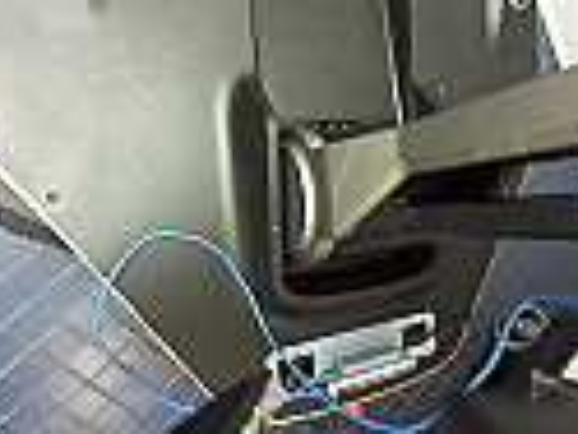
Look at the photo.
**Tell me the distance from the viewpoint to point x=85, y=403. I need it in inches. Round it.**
26

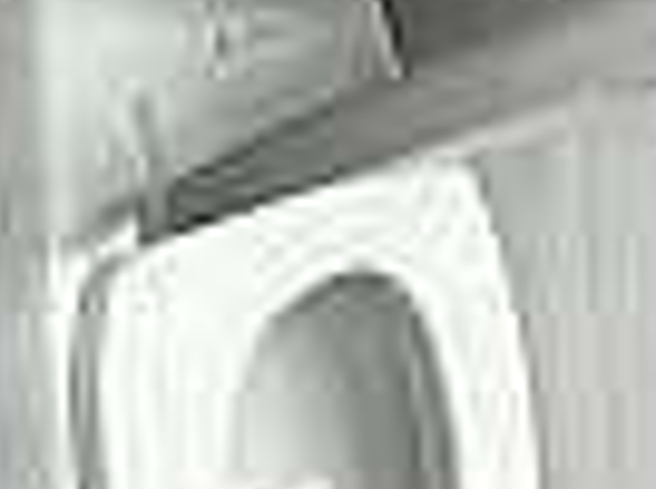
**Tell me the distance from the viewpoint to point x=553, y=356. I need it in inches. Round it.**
25

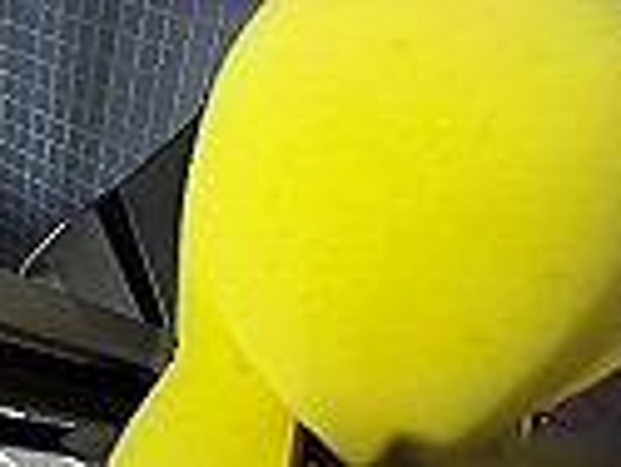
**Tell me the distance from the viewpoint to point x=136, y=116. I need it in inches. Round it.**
32

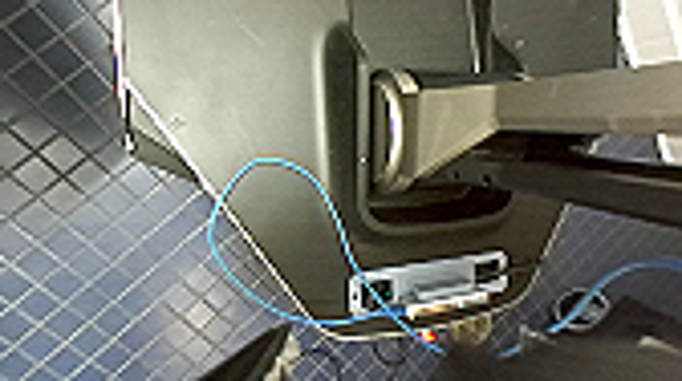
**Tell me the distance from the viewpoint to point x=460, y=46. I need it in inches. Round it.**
19

